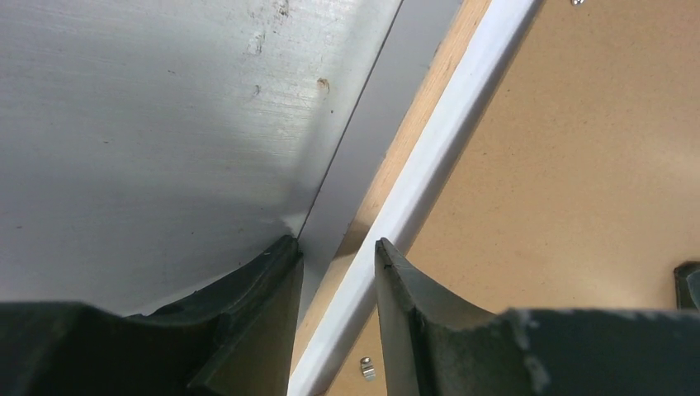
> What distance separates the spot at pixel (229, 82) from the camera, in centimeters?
About 9.1 centimeters.
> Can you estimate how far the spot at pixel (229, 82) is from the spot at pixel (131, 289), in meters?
About 0.071 meters.
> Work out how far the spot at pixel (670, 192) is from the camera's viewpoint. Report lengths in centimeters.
About 26.4 centimeters.
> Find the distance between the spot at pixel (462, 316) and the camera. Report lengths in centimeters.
About 7.1 centimeters.
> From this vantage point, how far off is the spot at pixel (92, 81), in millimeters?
About 71 millimeters.
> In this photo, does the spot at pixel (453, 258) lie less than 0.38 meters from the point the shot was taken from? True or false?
True.
